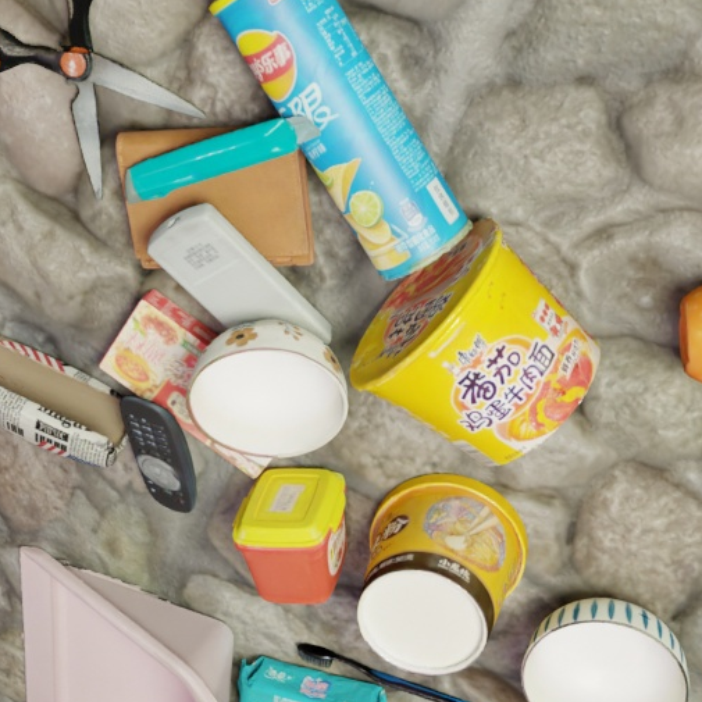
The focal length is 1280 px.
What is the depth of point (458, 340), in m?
0.782
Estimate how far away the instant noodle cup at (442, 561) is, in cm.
94.0
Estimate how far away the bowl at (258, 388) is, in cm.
90.8
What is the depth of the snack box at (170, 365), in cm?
98.2
